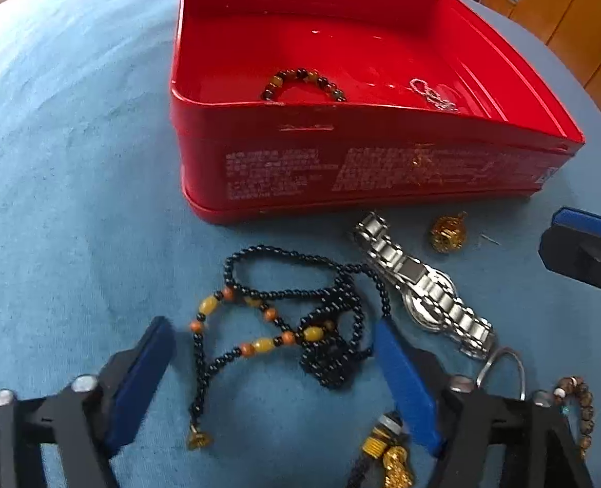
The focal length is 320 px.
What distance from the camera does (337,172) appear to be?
11.3 cm

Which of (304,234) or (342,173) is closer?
(342,173)

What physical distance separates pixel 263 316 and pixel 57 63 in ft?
0.830

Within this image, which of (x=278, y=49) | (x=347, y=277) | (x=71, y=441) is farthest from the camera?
(x=278, y=49)

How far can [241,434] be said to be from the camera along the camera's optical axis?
9.8 centimetres

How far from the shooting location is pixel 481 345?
0.121m

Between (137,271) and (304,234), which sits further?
(304,234)

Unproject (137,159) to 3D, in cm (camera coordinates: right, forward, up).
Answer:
(-8.0, 13.8, 4.2)

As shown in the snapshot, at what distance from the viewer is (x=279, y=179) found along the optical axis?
0.109m

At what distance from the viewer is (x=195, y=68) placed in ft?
0.573

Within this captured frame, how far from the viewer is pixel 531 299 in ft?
0.491

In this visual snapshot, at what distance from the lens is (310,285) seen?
128 mm

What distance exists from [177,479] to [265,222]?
0.368ft

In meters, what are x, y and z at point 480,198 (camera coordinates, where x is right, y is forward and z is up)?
(0.102, 0.156, 0.025)

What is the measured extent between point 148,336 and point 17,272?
0.084m

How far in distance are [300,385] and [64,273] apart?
0.109 metres

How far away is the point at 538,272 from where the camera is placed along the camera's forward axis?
16.0cm
